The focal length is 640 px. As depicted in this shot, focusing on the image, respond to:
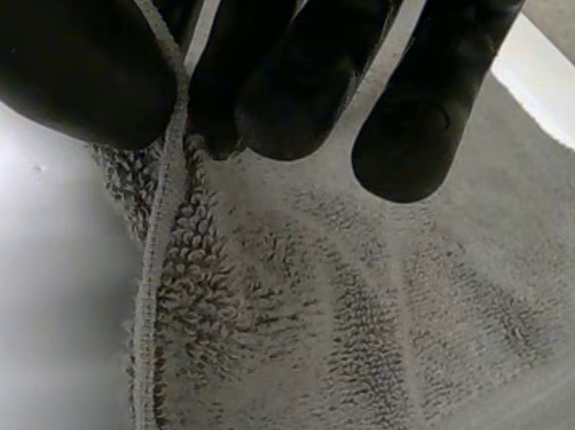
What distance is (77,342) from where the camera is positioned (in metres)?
0.16

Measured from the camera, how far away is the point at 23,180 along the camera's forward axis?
0.18m

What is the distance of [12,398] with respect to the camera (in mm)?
144

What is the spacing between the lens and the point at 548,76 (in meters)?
0.60

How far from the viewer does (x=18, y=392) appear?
0.477 ft

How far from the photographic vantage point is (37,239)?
0.17 meters

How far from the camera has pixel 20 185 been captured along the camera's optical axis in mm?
177

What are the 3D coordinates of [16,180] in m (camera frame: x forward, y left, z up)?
(0.178, 0.080, 0.010)

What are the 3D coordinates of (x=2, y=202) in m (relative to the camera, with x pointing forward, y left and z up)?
(0.172, 0.081, 0.003)

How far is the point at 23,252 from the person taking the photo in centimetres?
16.6

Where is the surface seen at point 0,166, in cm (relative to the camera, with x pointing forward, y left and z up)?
(17.8, 8.4, 1.4)

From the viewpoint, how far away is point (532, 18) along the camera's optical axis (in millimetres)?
686
